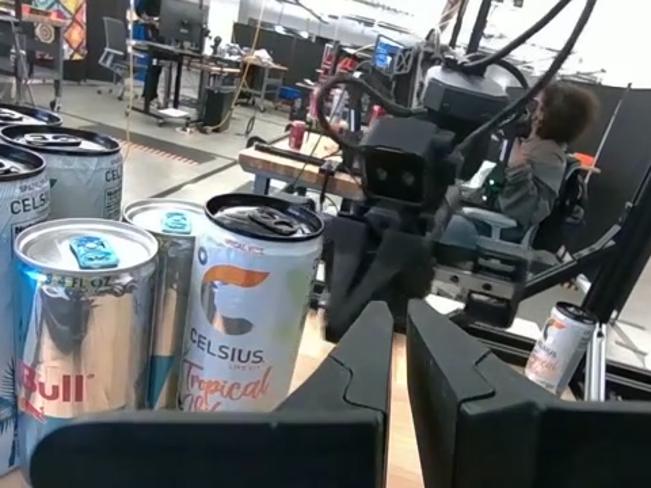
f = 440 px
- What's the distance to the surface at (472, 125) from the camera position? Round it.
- 0.3 m
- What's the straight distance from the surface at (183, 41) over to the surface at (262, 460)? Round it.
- 6.0 m
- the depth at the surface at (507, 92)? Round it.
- 0.3 m
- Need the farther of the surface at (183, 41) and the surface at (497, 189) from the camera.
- The surface at (183, 41)
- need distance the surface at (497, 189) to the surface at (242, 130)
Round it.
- 4.5 m
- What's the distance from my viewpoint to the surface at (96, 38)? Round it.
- 5.5 m
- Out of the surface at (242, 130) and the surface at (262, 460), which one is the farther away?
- The surface at (242, 130)
